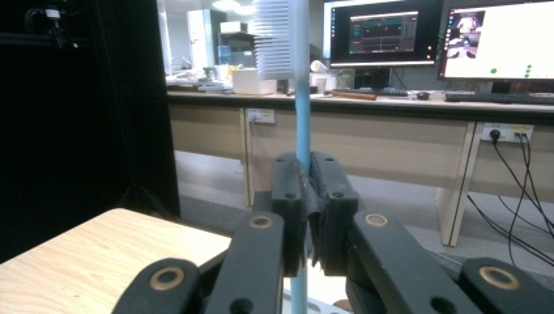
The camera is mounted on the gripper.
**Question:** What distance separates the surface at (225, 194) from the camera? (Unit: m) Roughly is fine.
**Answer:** About 2.09 meters.

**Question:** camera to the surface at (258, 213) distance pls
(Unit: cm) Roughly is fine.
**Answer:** 7 centimeters from the camera.

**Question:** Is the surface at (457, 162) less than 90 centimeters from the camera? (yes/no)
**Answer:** no

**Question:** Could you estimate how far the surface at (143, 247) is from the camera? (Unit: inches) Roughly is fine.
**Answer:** Its depth is about 20 inches.

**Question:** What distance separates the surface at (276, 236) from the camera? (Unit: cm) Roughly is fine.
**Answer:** About 7 centimeters from the camera.

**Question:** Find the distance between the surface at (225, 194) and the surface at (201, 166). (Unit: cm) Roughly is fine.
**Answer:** Roughly 65 centimeters in a straight line.

